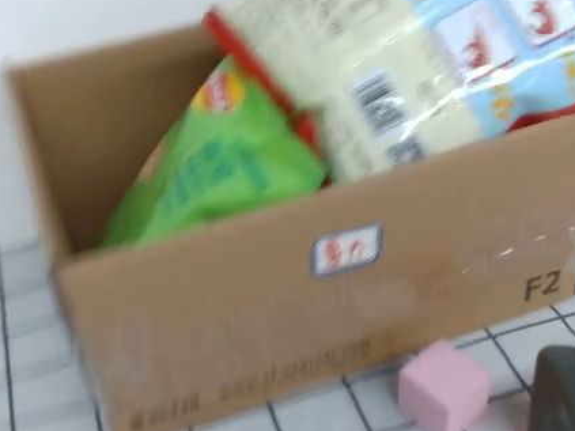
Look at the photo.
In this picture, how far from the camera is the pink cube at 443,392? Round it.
Maybe 45 cm.

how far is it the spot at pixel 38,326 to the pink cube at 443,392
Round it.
About 27 cm apart.

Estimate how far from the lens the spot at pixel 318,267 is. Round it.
Close to 42 cm.

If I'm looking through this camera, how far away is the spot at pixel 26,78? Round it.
Approximately 52 cm.

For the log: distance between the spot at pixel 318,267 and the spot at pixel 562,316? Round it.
My estimate is 19 cm.

